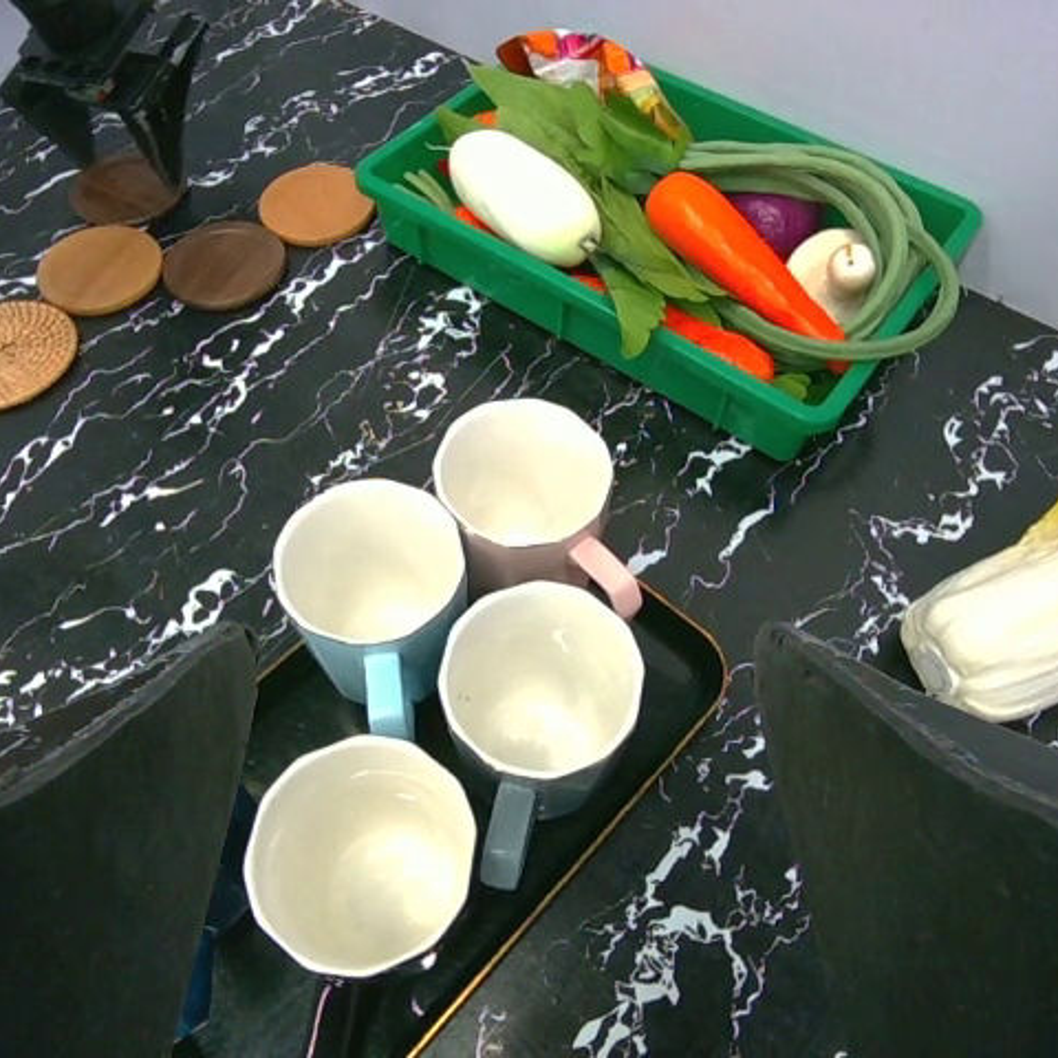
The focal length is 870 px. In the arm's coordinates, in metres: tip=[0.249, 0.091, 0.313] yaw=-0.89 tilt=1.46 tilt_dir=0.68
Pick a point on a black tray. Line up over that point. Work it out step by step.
Black tray: pixel (300, 715)
Going straight down, the gripper lands at: (509, 938)
Offset right in the picture ≈ -0.109 m
Offset up in the picture ≈ 0.108 m
Picture right, in the arm's axes = (cos(yaw), sin(yaw)) = (cos(-0.89), sin(-0.89)) = (0.629, -0.777)
Picture up, in the arm's axes = (-sin(yaw), cos(yaw)) = (0.777, 0.629)
Move = offset right · picture right + offset up · picture up = -0.109 · (0.629, -0.777) + 0.108 · (0.777, 0.629) = (0.015, 0.153) m
New position = tip + move = (0.249, 0.091) + (0.015, 0.153) = (0.264, 0.244) m
Distance to move = √(0.015² + 0.153²) = 0.154 m
Lined up before the move (within 0.02 m)? 0.154 ≥ 0.02, so no
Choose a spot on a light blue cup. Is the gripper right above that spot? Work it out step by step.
Light blue cup: pixel (369, 560)
Going straight down, the gripper lands at: (509, 938)
Offset right in the picture ≈ -0.064 m
Offset up in the picture ≈ 0.146 m
Picture right, in the arm's axes = (cos(yaw), sin(yaw)) = (cos(-0.89), sin(-0.89)) = (0.629, -0.777)
Picture up, in the arm's axes = (-sin(yaw), cos(yaw)) = (0.777, 0.629)
Move = offset right · picture right + offset up · picture up = -0.064 · (0.629, -0.777) + 0.146 · (0.777, 0.629) = (0.073, 0.142) m
New position = tip + move = (0.249, 0.091) + (0.073, 0.142) = (0.322, 0.233) m
Distance to move = √(0.073² + 0.142²) = 0.160 m
Lined up (within 0.02 m)? 0.160 ≥ 0.02, so no
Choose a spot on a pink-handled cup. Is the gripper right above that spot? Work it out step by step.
Pink-handled cup: pixel (521, 472)
Going straight down, the gripper lands at: (509, 938)
Offset right in the picture ≈ 0.006 m
Offset up in the picture ≈ 0.201 m
Picture right, in the arm's axes = (cos(yaw), sin(yaw)) = (cos(-0.89), sin(-0.89)) = (0.629, -0.777)
Picture up, in the arm's axes = (-sin(yaw), cos(yaw)) = (0.777, 0.629)
Move = offset right · picture right + offset up · picture up = 0.006 · (0.629, -0.777) + 0.201 · (0.777, 0.629) = (0.160, 0.122) m
New position = tip + move = (0.249, 0.091) + (0.160, 0.122) = (0.409, 0.213) m
Distance to move = √(0.160² + 0.122²) = 0.201 m
Lined up (within 0.02 m)? 0.201 ≥ 0.02, so no
